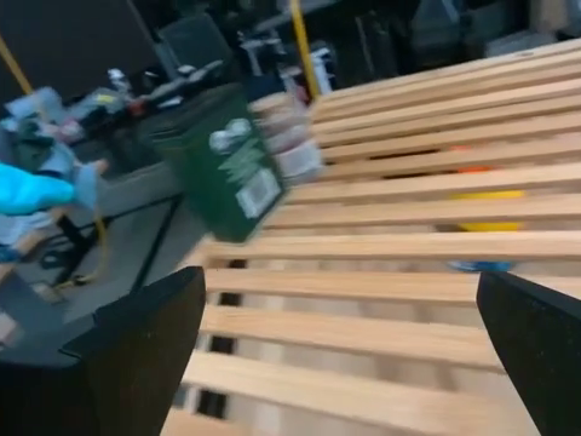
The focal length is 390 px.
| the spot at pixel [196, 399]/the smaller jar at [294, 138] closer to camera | the spot at pixel [196, 399] |
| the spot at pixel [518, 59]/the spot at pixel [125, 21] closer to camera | the spot at pixel [518, 59] |
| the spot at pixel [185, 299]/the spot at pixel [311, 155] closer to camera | the spot at pixel [185, 299] |
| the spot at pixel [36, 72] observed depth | 109.9 inches |
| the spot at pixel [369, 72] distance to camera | 122.3 inches |
